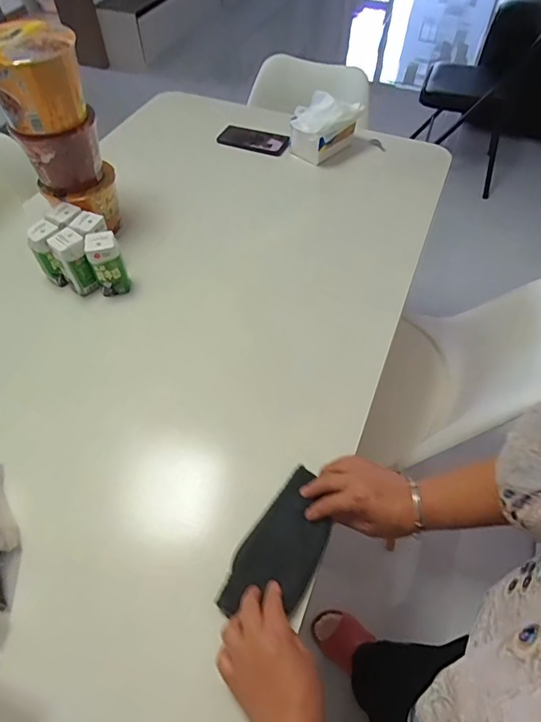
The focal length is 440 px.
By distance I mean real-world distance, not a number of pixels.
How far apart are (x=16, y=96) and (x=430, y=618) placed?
5.363 feet

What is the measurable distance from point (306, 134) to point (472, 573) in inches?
52.21

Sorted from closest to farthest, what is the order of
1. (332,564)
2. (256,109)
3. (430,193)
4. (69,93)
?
(69,93)
(430,193)
(256,109)
(332,564)

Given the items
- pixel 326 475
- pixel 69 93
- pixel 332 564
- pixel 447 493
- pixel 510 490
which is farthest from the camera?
pixel 332 564

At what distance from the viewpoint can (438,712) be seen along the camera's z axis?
0.284m

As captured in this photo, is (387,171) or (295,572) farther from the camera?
(387,171)

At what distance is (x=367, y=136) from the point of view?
107.4cm

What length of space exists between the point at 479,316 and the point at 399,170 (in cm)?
36.7

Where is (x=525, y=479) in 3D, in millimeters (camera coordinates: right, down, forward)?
(226, 105, 393)

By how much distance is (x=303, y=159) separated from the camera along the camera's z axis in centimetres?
100.9

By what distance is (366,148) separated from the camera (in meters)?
1.043

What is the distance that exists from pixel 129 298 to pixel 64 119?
289mm

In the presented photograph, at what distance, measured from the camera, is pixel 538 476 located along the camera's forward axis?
38.8 cm

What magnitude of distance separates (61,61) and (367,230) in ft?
2.146

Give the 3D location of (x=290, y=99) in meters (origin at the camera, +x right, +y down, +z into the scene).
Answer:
(0.056, -0.718, 1.221)

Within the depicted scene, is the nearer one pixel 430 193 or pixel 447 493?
pixel 447 493

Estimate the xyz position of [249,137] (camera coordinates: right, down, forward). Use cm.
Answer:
(-5.1, -53.4, 106.4)

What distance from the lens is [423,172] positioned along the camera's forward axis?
3.205 ft

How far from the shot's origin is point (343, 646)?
3.512 feet

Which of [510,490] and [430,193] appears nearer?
[510,490]

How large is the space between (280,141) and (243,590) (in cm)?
95.2

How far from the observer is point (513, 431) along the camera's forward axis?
41.5cm

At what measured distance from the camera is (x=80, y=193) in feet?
2.520
